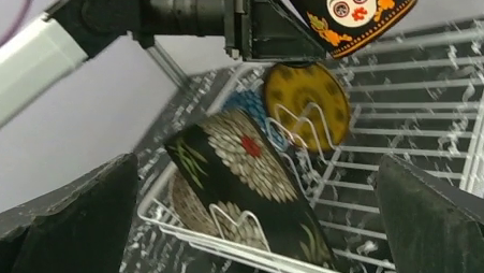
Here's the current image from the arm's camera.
Is the dish rack near (426, 94) to the right of the yellow plate near (290, 87) or to the left of it, in the image?
Options: right | left
-> right
Is the yellow plate near (290, 87) narrow enough to fit between fingers with a 6.7 centimeters opening?
Options: No | Yes
-> No
